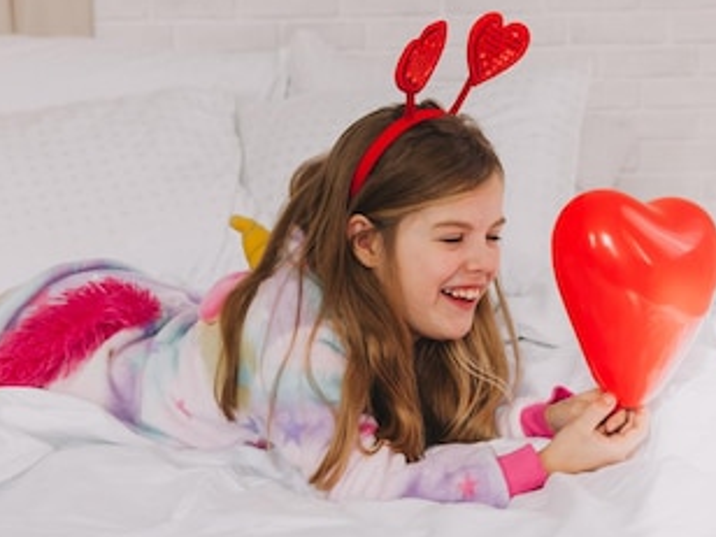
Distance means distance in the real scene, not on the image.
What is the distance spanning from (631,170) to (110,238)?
144 cm

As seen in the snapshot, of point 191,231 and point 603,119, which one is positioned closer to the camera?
point 191,231

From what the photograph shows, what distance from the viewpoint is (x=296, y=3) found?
335 centimetres

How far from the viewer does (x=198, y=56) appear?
9.28 feet

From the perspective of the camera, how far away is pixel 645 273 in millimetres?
1503

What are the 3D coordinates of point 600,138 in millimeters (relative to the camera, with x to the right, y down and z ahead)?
(465, -250, 3021)

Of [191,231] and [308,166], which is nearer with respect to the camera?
[308,166]

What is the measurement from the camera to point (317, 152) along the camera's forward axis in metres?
2.45

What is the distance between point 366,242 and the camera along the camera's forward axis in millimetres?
1745

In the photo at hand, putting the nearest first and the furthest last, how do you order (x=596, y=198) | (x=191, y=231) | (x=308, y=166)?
(x=596, y=198), (x=308, y=166), (x=191, y=231)

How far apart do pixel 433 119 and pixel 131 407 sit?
0.47m

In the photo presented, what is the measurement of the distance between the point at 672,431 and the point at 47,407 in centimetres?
67

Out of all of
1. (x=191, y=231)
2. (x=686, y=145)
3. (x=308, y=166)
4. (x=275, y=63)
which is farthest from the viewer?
(x=686, y=145)

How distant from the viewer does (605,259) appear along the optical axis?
151 centimetres

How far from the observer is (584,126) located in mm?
3030

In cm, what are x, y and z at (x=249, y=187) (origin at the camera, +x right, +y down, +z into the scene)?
(-17, -13, 250)

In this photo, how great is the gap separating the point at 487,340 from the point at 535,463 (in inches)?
11.8

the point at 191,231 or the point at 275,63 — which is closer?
the point at 191,231

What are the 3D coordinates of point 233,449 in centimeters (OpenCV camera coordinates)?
(-13, 20, 172)

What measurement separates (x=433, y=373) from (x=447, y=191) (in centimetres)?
24

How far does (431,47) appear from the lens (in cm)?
176

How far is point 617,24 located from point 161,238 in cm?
139

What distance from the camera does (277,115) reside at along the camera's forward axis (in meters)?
2.56
